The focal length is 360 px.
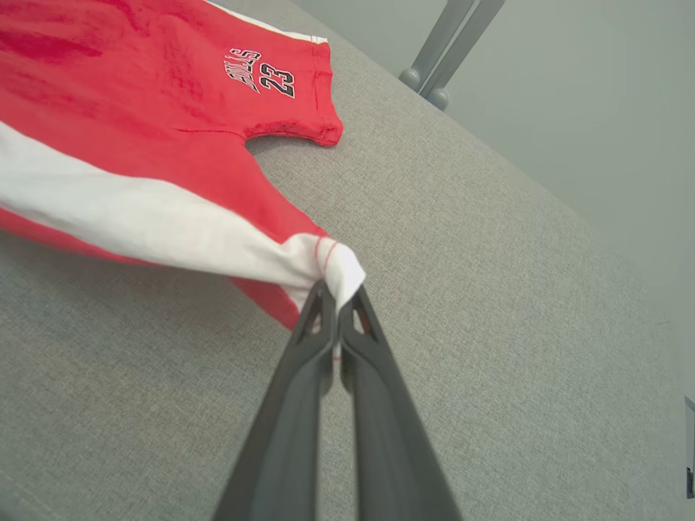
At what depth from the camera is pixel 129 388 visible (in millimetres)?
194

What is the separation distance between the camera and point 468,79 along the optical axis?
65.5 centimetres

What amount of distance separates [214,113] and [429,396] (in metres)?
0.263

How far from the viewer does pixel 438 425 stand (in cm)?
24.9

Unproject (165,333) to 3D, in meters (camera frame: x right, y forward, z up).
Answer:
(-0.110, 0.209, -0.045)

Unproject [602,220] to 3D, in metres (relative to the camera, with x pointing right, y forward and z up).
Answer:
(0.495, 0.719, 0.078)

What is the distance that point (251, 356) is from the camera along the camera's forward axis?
22.1 centimetres

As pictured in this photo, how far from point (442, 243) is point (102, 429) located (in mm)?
277

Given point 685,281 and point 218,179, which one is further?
point 685,281

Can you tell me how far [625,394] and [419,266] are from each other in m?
0.230

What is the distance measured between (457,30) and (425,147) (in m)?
0.378

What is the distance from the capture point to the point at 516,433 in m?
0.270

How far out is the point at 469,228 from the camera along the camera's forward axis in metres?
0.340

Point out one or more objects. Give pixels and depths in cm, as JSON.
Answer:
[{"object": "garment", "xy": [98, 124], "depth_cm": 22.2}]

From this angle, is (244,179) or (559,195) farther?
(559,195)

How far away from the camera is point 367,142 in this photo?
0.337 meters

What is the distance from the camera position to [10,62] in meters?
0.213

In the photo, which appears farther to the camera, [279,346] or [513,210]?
[513,210]
